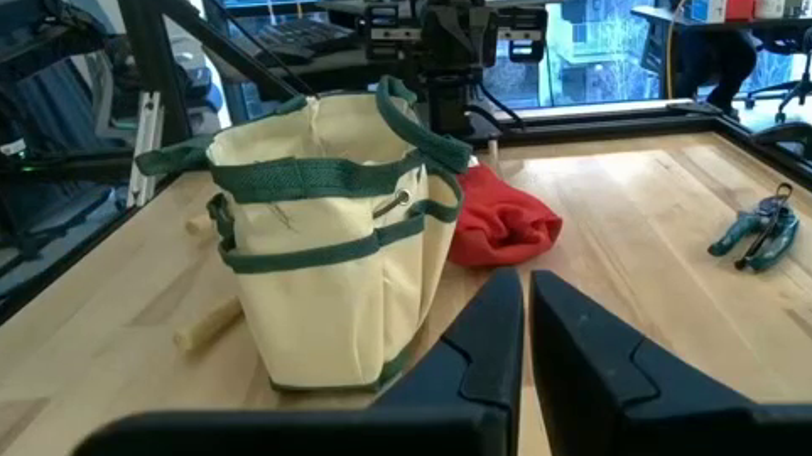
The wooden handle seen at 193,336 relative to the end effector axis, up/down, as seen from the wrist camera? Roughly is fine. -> 0.16 meters down
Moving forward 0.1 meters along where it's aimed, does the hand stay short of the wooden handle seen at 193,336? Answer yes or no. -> Yes
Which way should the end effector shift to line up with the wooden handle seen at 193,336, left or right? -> Left
